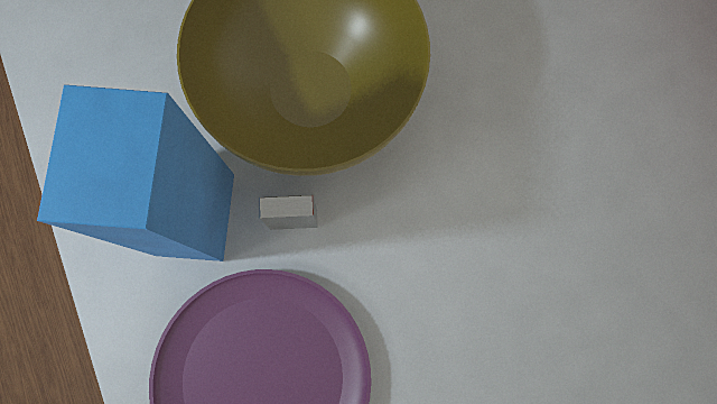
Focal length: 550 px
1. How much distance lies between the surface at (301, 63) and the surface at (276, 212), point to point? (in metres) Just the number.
0.210
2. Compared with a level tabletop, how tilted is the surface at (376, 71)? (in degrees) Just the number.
35
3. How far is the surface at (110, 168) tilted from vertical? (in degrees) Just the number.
90
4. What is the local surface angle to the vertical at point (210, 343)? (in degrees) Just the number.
90
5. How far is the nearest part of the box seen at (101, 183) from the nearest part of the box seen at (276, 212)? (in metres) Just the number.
0.045
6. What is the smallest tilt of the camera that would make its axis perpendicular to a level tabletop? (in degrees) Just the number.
12
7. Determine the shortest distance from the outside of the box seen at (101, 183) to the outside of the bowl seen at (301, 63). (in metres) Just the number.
0.008
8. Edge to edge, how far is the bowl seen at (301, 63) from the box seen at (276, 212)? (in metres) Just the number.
0.020
